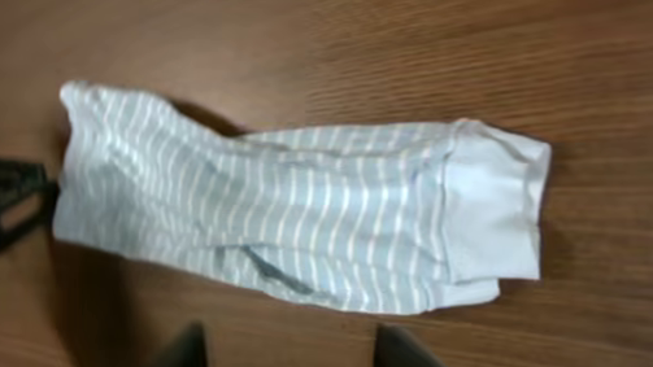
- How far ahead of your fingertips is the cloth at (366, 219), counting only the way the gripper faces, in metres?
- about 0.113 m
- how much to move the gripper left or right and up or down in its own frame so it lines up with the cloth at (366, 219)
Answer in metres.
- right by 0.032 m, down by 0.031 m
